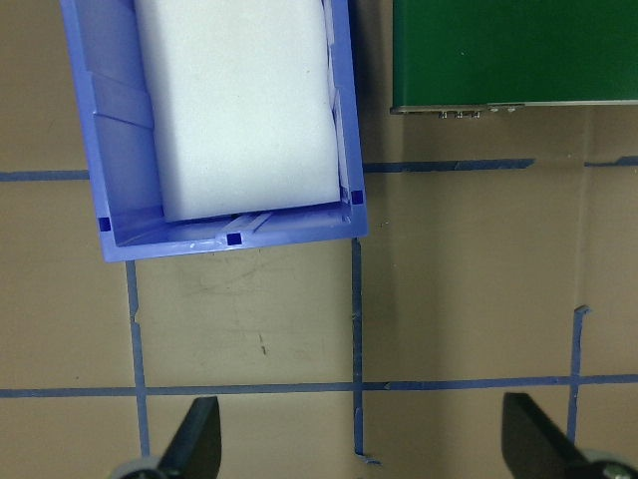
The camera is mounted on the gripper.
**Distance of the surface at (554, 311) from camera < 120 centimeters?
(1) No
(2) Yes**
2

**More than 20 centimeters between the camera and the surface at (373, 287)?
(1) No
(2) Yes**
2

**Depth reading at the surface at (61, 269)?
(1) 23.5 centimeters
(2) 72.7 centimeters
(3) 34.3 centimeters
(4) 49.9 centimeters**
4

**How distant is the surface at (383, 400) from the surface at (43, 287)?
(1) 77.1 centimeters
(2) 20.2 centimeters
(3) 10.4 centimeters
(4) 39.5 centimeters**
4

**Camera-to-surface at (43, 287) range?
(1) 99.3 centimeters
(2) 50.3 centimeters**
2

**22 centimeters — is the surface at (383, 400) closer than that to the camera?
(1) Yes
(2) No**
2

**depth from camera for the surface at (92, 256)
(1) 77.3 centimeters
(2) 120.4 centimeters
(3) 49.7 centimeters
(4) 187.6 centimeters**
3

